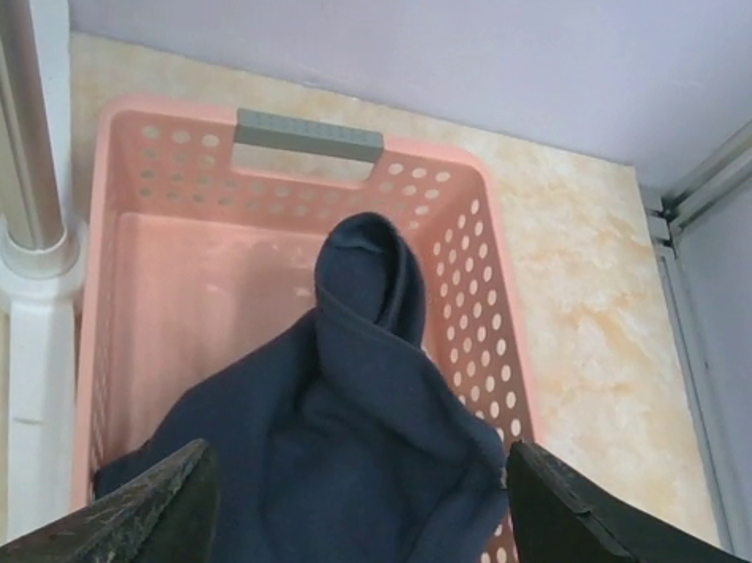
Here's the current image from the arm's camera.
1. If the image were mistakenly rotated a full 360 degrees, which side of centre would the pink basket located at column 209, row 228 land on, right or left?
left
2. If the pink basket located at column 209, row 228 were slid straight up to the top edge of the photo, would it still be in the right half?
no
